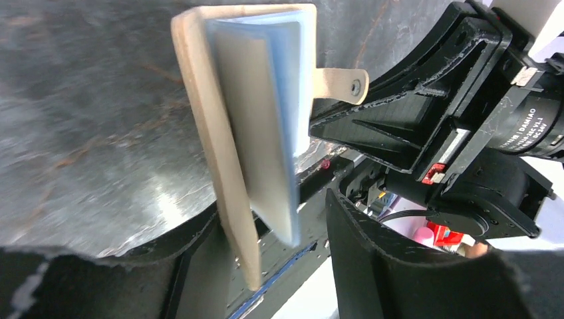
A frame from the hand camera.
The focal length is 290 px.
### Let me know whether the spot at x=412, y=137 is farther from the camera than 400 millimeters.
nope

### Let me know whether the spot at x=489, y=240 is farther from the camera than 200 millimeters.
yep

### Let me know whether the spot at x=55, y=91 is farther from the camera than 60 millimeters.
yep

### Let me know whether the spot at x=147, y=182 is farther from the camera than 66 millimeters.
yep

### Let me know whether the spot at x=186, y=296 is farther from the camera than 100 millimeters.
nope

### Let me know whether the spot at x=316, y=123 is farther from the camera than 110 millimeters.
yep

